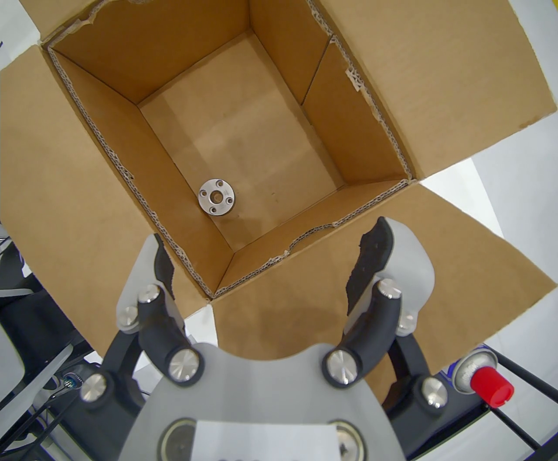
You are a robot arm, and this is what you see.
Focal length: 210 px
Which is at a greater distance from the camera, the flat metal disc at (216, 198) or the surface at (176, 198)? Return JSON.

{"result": "flat metal disc at (216, 198)"}

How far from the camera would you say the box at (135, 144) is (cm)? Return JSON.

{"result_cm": 24.4}

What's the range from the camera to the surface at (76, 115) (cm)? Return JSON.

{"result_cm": 17.8}

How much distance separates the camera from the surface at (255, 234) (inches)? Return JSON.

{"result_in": 13.7}

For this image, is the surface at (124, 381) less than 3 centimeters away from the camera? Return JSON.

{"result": false}

